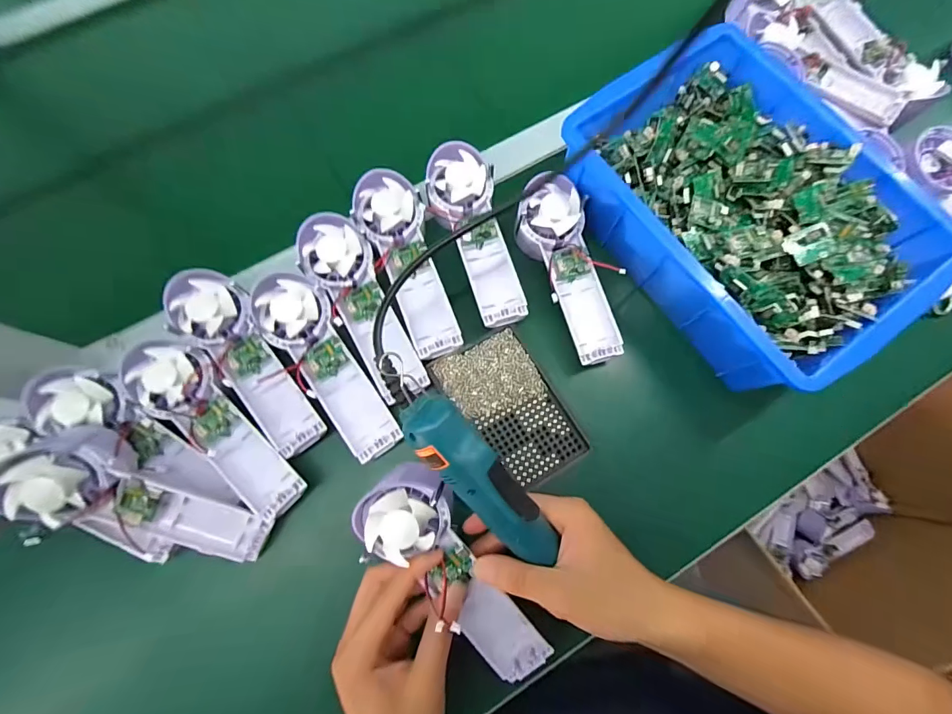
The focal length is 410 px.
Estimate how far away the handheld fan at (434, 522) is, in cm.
29.4
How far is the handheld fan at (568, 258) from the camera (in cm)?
38.0
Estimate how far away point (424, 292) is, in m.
0.360
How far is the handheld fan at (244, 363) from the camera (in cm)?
34.3
